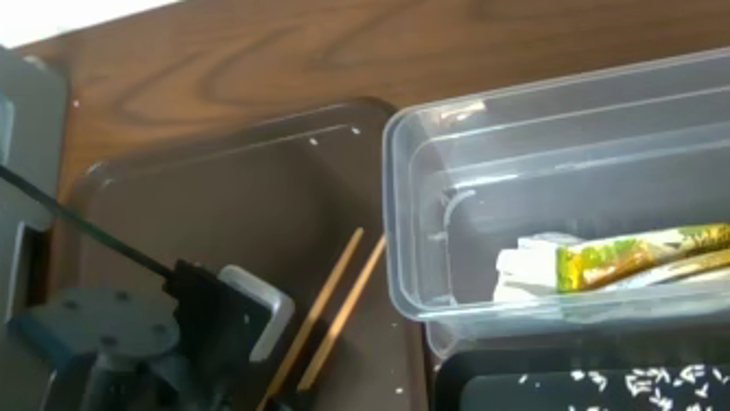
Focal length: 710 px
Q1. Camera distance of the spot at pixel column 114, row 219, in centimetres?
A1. That's 59.7 centimetres.

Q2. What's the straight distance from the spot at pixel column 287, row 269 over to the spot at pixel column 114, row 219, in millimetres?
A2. ~171 millimetres

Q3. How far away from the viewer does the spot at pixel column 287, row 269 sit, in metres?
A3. Looks like 0.529 metres.

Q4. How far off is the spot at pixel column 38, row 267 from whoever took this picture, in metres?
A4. Close to 0.594 metres.

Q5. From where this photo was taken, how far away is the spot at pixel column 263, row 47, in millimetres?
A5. I'd estimate 625 millimetres.

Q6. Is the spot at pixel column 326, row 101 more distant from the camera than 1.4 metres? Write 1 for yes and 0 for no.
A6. 0

